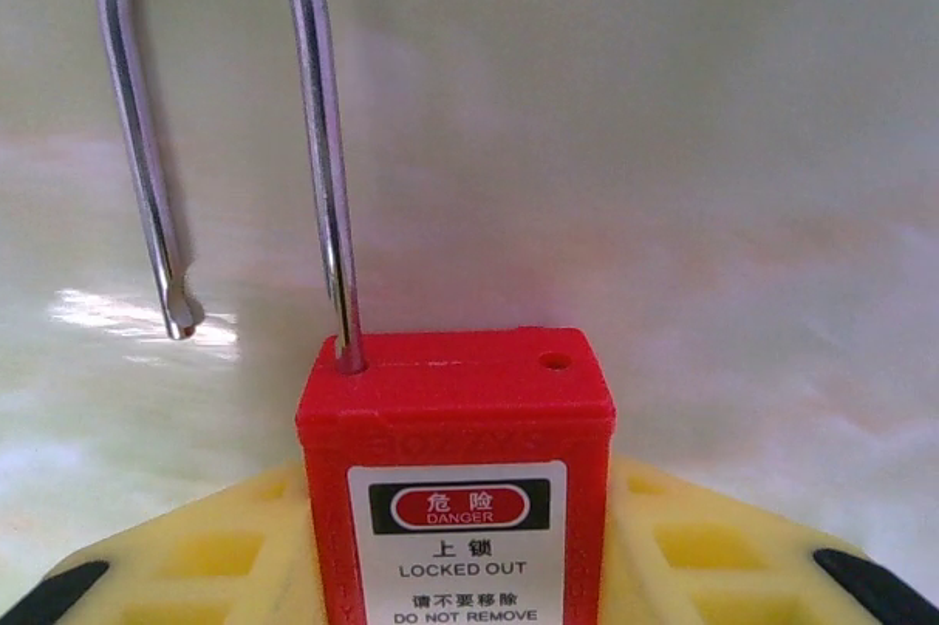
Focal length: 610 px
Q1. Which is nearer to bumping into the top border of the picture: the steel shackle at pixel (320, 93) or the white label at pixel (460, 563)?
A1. The steel shackle

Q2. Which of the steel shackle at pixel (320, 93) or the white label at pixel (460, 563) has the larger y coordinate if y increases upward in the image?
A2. The steel shackle

